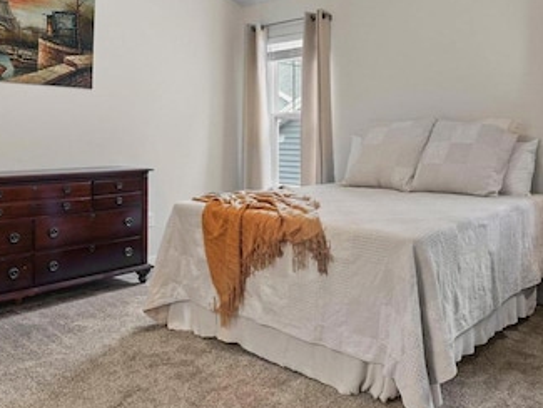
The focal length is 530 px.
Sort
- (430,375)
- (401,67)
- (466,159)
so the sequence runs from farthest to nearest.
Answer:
(401,67) → (466,159) → (430,375)

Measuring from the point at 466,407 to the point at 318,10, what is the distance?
10.9ft

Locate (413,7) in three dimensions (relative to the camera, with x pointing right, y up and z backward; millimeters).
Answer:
(1079, 1490, -3786)

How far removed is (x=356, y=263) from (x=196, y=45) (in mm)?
3255

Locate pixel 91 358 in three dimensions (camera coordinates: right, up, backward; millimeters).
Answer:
(-845, -720, -2711)

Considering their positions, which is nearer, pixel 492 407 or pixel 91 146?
pixel 492 407

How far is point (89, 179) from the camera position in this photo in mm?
3705

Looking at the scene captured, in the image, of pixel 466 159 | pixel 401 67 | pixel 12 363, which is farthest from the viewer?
pixel 401 67

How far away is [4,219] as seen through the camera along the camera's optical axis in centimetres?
336

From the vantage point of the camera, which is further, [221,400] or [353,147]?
[353,147]

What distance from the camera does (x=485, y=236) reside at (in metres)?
2.41

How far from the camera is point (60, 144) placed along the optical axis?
13.2 feet

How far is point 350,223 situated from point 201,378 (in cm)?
94

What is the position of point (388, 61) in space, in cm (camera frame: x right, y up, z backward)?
(92, 113, -399)

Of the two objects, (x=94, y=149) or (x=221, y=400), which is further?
(x=94, y=149)

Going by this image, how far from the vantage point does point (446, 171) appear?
3.19 m

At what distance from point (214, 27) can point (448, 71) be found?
230 cm

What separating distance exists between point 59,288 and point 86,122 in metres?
1.26

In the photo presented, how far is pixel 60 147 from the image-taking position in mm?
4017

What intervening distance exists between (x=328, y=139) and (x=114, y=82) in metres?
1.77

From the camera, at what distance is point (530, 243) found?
2.91 metres

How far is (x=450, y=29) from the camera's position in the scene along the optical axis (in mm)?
3600

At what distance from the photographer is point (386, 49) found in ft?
13.1
